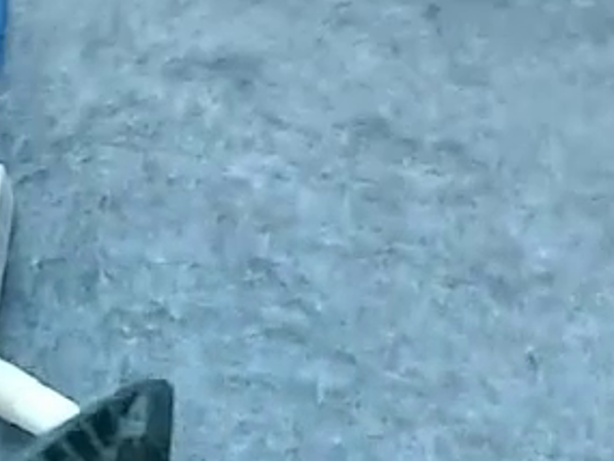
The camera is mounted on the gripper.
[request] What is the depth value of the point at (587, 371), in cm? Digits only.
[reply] 22.9
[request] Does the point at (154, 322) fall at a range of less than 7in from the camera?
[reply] Nope.
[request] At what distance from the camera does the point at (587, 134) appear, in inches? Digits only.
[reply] 9.7
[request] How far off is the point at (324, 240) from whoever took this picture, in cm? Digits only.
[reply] 24.3
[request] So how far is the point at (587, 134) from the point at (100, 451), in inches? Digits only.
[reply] 6.7
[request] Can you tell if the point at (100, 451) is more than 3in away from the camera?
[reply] Yep.
